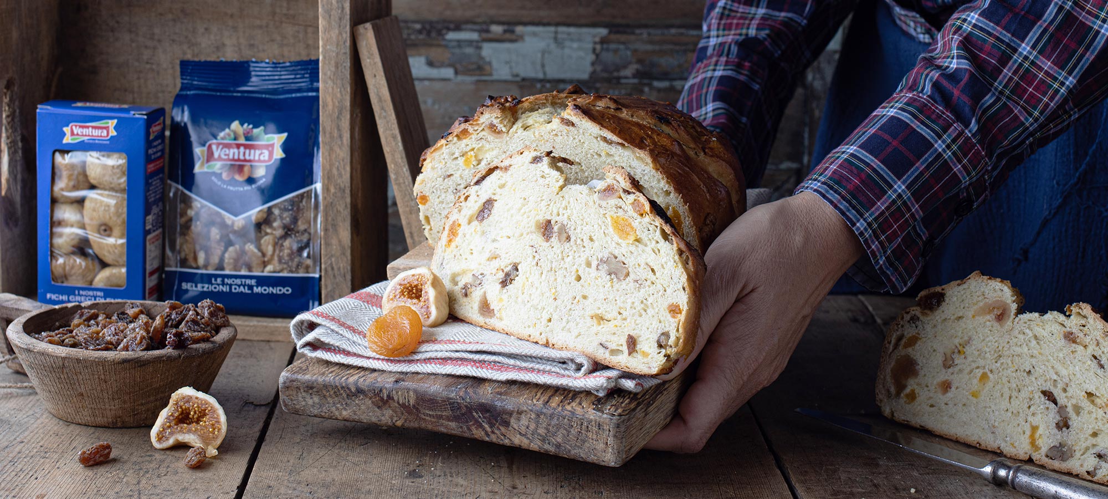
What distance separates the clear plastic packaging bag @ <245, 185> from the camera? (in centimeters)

The estimated depth of the clear plastic packaging bag @ <245, 185> from the camera is 108.3cm.

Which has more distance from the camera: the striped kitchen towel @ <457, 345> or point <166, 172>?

Comparing point <166, 172> with the striped kitchen towel @ <457, 345>, the object at greater depth is point <166, 172>.

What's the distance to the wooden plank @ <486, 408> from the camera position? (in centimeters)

The distance from the camera to the wooden plank @ <486, 408> is 78.0cm.

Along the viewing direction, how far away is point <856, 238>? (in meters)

Measured from the camera, point <856, 238> is 0.852m away.

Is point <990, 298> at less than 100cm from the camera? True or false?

true

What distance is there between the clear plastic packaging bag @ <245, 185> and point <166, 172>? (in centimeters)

The Euclidean distance from the clear plastic packaging bag @ <245, 185> to point <166, 172> measures 9.1cm.

